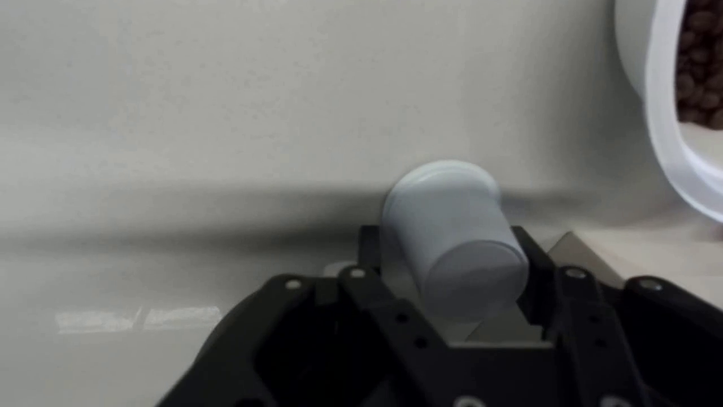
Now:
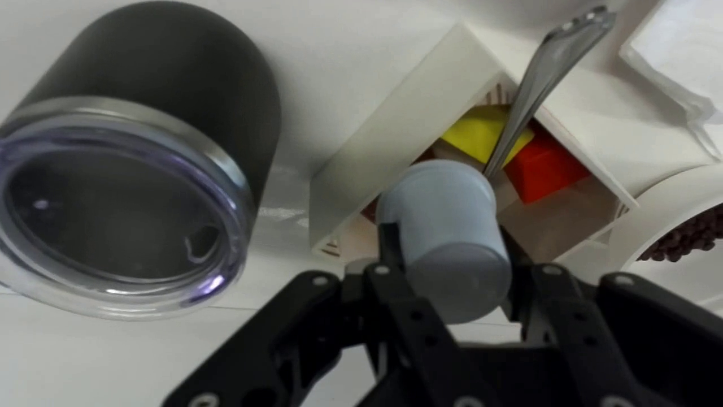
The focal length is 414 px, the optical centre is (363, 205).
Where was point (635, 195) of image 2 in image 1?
out of view
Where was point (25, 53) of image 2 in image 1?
[113, 349]
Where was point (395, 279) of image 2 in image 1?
on the gripper
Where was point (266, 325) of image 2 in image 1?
on the gripper
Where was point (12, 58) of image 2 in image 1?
[99, 356]
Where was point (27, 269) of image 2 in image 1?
out of view
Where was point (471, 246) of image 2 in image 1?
moved
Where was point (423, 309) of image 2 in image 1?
on the gripper
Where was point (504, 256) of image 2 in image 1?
on the gripper
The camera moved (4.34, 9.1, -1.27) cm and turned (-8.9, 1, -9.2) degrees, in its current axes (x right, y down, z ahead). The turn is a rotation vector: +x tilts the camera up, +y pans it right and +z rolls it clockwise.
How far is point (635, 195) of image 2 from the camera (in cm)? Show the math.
Same point in image 1: out of view, so can't triangulate
Depth ≈ 30.7 cm
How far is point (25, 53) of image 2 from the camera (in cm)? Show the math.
Same point in image 1: (113, 349)
Lens distortion: small
Without the rotation = (113, 349) rotated by (8.9, -1, 9.2) degrees = (97, 241)
Parallax in y = 241 − 53 = 188 px
Pixels from centre = 241 − 205 = 36 px
Depth = (focal length × move down − pixels from centre × move ahead) ÷ parallax = (414 × 9.1 − 36 × (-1.27)) ÷ 188 = (3767.4 − (-45.72)) ÷ 188 = 3813.12 ÷ 188 = 20.3 cm
